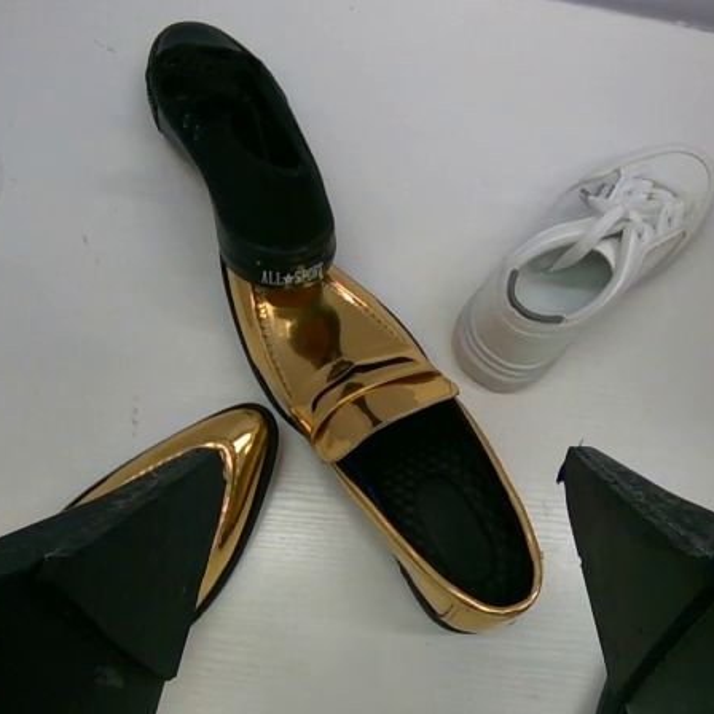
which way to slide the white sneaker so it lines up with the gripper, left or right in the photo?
left
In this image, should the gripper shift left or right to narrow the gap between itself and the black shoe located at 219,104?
left
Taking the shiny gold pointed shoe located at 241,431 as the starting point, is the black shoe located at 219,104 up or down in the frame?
up
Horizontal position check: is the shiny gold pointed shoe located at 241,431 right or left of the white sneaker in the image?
left
